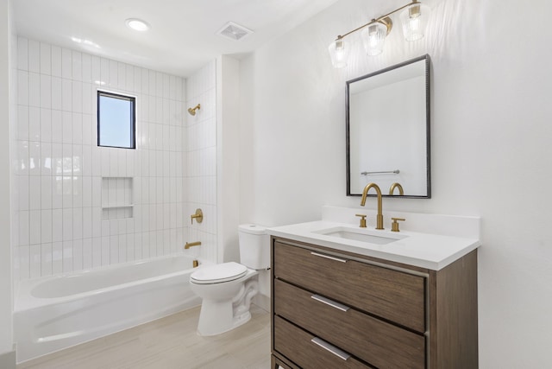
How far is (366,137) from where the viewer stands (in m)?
1.73

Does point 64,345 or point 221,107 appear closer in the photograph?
point 64,345

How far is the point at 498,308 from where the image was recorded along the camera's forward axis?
1.25 metres

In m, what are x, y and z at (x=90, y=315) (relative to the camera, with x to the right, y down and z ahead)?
(-1.42, 1.00, 2.12)

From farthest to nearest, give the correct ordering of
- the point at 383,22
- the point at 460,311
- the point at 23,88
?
the point at 23,88 → the point at 383,22 → the point at 460,311

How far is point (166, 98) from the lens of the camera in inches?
128

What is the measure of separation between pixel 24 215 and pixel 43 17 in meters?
1.62

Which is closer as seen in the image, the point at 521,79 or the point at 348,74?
the point at 521,79

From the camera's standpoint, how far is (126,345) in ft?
6.61

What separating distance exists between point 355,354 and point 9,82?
2.41 m

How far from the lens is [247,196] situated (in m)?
2.77

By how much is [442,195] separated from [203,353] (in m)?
1.79

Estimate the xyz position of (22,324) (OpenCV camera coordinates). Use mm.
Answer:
(-1708, 943, 1874)

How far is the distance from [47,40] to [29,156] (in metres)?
1.04

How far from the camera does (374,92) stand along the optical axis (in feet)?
5.54

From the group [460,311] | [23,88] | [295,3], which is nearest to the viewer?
[460,311]

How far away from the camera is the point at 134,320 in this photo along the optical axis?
7.52ft

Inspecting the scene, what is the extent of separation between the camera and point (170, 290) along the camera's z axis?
251cm

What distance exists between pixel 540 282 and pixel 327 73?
1632 mm

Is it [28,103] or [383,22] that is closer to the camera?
[383,22]

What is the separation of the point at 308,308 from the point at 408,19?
1.54 metres

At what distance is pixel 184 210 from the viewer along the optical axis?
340 centimetres

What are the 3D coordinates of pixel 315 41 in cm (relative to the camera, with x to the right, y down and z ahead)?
(29, -107, 208)
